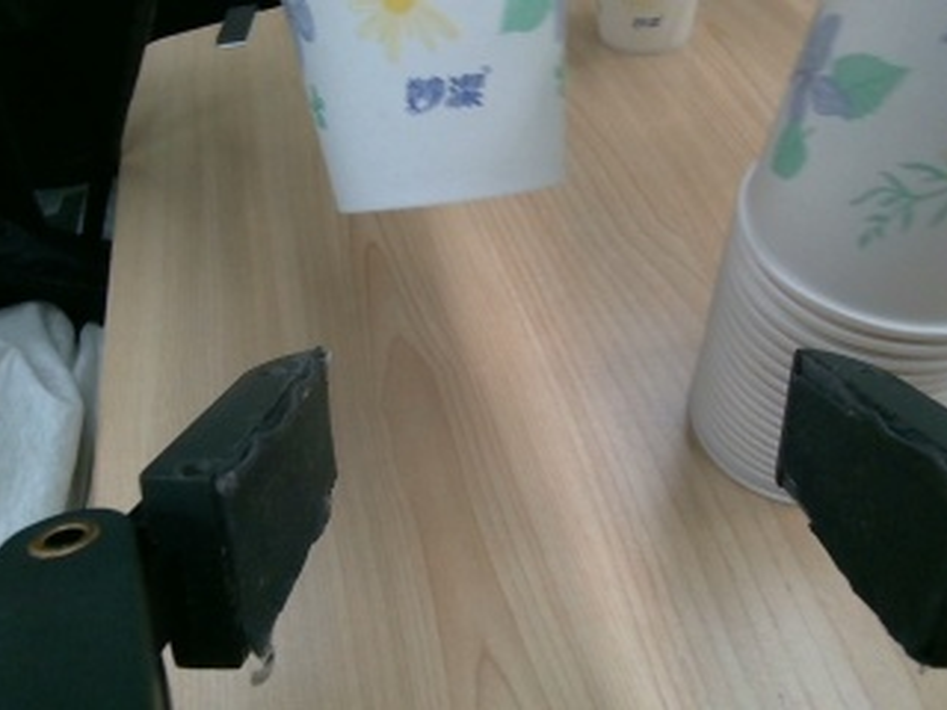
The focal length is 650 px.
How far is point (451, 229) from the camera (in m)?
0.303
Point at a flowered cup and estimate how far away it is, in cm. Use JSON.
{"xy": [433, 75], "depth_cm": 12.1}
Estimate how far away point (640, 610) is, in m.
0.198
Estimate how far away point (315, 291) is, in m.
0.291
